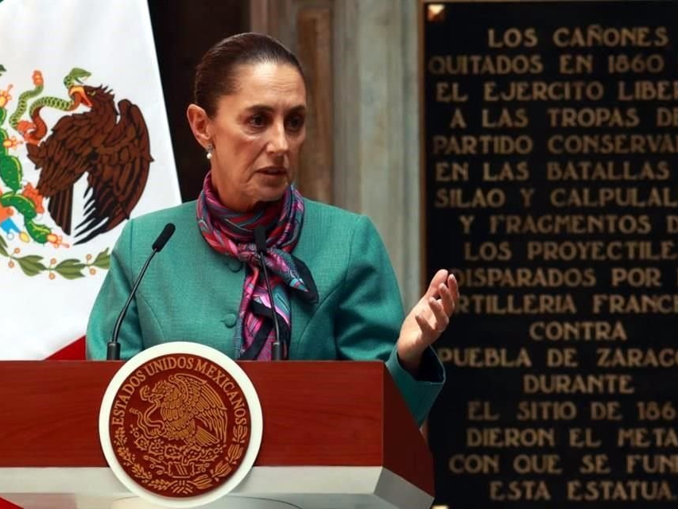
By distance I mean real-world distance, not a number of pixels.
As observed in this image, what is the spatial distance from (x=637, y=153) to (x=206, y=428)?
9.04 meters

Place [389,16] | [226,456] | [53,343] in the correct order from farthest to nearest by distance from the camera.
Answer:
1. [389,16]
2. [53,343]
3. [226,456]

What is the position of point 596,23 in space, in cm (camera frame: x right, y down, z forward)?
(102, -91, 1488)

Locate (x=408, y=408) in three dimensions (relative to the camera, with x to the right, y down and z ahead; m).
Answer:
(0.12, 0.27, 6.65)

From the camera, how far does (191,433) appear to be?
6.02 m

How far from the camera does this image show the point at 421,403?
7.08m

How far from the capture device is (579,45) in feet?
48.9

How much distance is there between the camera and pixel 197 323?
728 cm

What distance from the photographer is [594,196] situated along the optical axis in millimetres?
14926

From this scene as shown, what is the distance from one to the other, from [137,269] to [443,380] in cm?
75

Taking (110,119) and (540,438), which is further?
(540,438)

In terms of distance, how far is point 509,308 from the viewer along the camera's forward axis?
14950 mm

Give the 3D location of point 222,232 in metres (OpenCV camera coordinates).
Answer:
(-0.23, -0.04, 7.45)

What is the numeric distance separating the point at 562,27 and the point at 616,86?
0.32 metres

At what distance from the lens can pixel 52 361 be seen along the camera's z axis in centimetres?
609

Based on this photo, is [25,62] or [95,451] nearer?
[95,451]

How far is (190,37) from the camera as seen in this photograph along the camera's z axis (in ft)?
47.3

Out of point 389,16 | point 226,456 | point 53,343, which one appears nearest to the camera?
point 226,456

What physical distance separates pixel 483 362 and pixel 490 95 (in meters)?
1.06

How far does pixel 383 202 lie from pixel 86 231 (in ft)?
10.1

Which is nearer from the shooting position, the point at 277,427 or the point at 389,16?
the point at 277,427

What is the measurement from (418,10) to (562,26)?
0.58m

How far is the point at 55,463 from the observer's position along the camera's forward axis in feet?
19.8
